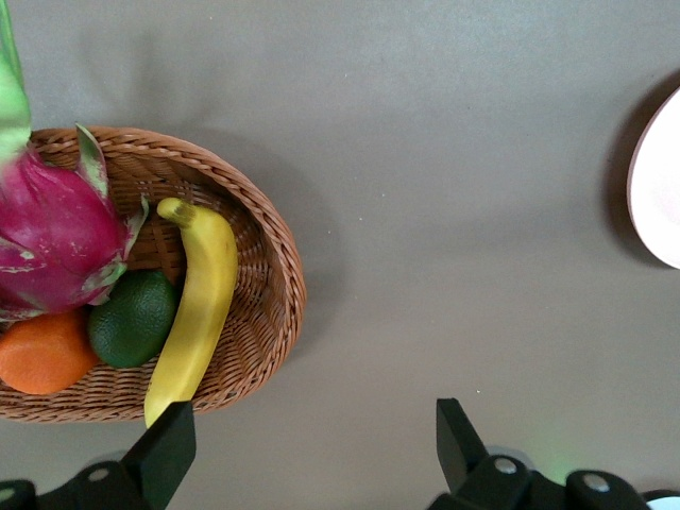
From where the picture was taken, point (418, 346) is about 0.425 meters away.
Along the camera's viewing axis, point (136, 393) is 0.369 meters out.
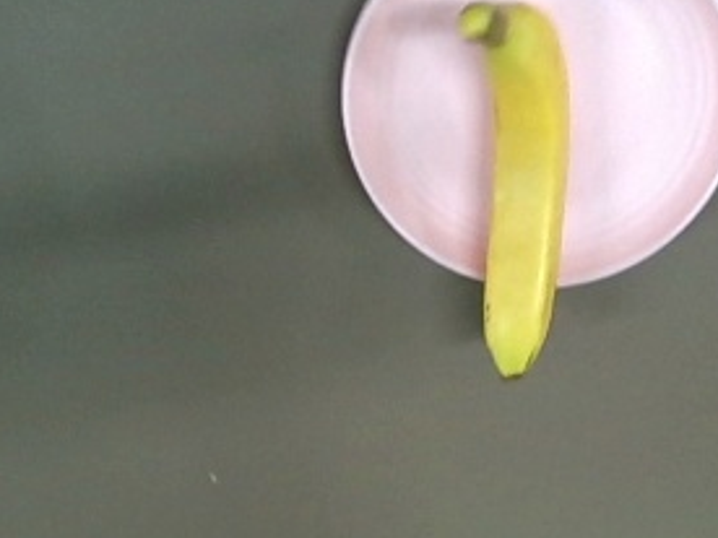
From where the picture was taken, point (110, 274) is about 0.578 meters away.
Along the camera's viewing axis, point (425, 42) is 0.491 meters out.
